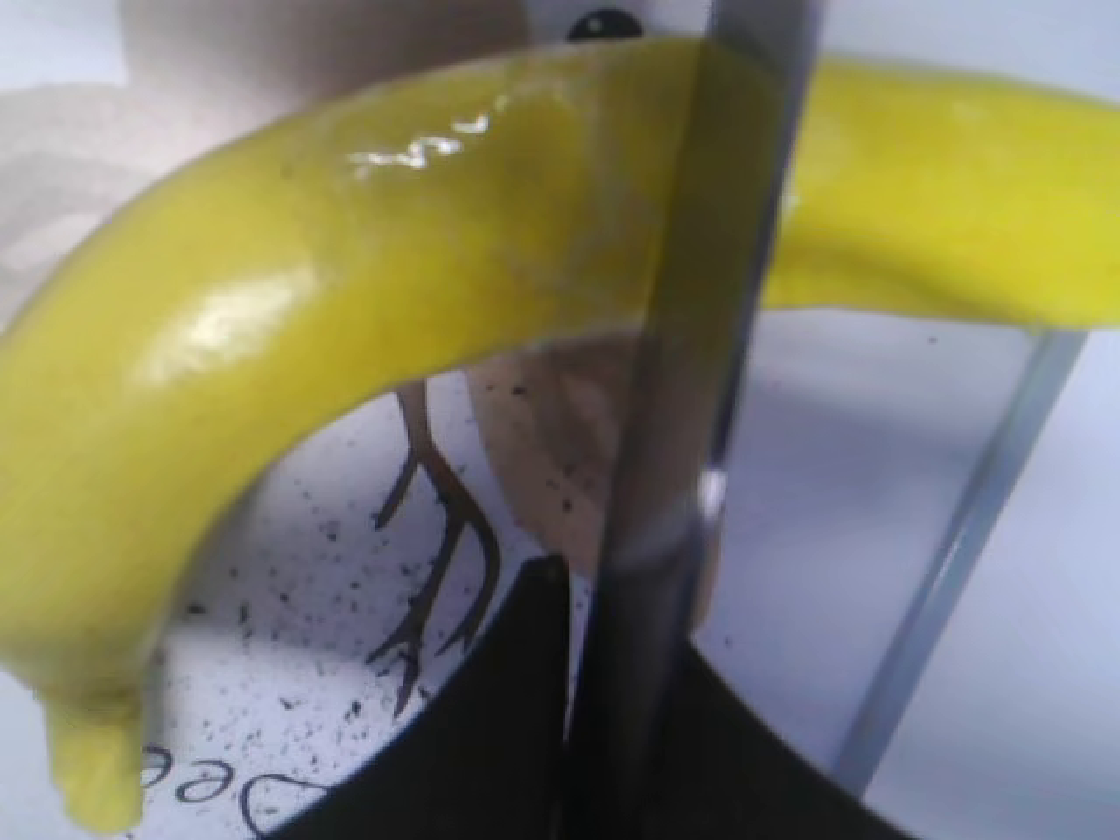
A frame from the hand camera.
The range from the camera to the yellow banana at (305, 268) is 89 millimeters.
